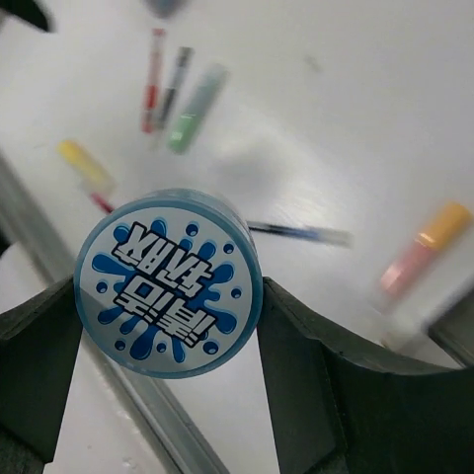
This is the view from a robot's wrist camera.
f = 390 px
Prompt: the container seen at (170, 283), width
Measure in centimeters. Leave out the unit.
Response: 6.3

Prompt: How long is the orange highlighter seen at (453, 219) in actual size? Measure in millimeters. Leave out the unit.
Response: 103

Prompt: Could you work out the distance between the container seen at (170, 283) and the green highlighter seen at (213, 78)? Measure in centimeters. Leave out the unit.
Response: 41.7

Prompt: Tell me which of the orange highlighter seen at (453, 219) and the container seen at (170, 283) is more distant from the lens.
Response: orange highlighter

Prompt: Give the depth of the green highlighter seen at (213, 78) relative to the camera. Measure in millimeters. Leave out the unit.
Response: 485

